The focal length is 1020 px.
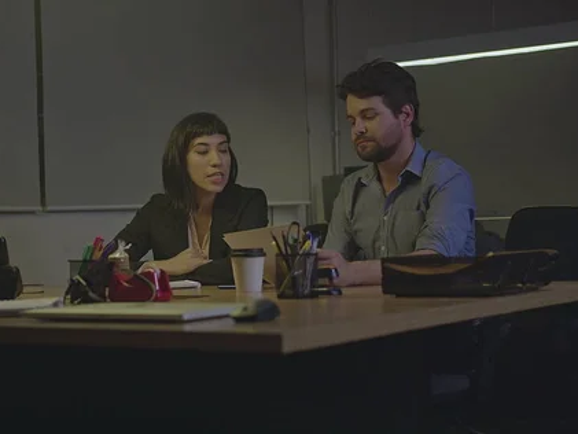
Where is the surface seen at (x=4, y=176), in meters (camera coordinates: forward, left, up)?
(4.67, 1.31, 0.19)

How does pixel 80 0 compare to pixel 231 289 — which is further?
pixel 80 0

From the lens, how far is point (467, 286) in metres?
1.89

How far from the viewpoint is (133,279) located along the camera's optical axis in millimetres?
1967

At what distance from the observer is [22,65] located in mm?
4756

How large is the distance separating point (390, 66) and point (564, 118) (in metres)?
3.83

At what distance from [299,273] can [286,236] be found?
5.2 inches

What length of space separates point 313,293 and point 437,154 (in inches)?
44.6

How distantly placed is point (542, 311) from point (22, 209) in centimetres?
238

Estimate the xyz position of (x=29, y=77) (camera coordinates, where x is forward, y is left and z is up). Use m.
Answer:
(4.78, 1.22, 0.66)

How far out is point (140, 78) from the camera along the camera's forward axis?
5369 millimetres

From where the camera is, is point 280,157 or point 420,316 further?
point 280,157

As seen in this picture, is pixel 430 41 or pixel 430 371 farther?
pixel 430 41

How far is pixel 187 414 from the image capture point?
66.5 inches

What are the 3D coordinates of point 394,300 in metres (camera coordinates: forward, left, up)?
(1.89, -0.20, -0.15)

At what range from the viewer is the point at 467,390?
2.34 metres

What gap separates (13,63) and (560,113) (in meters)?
3.62

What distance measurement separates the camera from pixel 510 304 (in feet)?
5.99

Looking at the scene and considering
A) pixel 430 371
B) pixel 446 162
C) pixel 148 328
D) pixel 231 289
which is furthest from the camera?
pixel 446 162

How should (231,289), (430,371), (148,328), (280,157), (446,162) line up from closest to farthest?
1. (148,328)
2. (430,371)
3. (231,289)
4. (446,162)
5. (280,157)

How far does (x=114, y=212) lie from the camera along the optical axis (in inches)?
208

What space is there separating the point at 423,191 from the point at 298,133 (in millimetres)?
3664

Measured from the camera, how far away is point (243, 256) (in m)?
2.28
